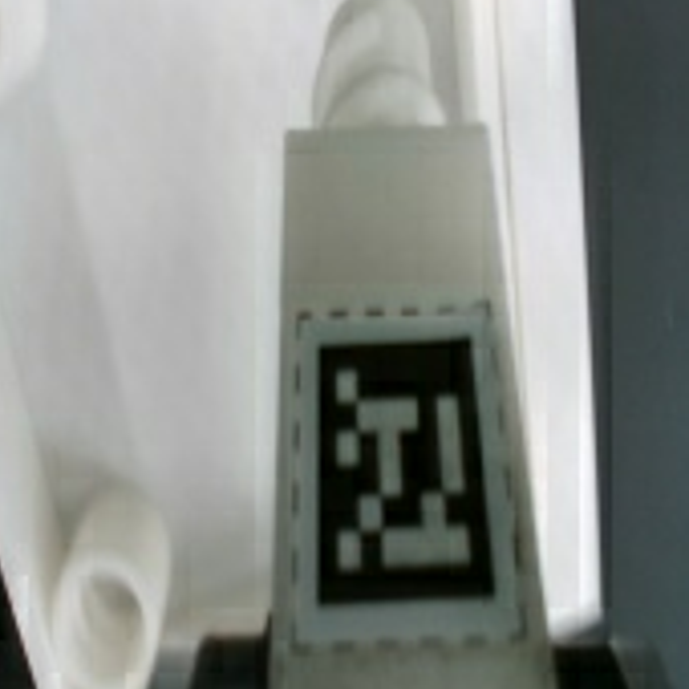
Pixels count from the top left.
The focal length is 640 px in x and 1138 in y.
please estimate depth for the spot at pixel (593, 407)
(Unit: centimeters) approx. 23.9 cm
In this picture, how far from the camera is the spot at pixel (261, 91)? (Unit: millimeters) approx. 203 mm
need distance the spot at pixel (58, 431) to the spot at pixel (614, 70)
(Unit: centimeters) approx. 19.9 cm
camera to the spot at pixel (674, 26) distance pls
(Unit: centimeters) approx. 21.0 cm
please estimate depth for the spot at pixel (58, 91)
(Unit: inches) approx. 7.8 in
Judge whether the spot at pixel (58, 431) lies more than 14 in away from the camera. no
